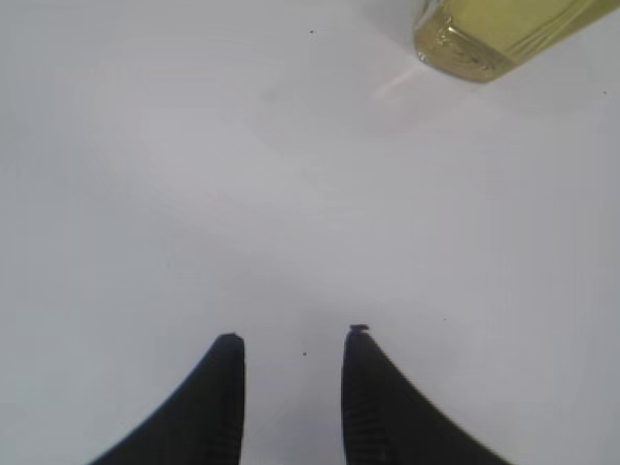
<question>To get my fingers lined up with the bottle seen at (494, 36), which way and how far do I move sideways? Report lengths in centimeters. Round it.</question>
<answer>Right: 10 centimeters.</answer>
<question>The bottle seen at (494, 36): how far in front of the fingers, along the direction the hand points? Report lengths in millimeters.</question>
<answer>177 millimeters.</answer>
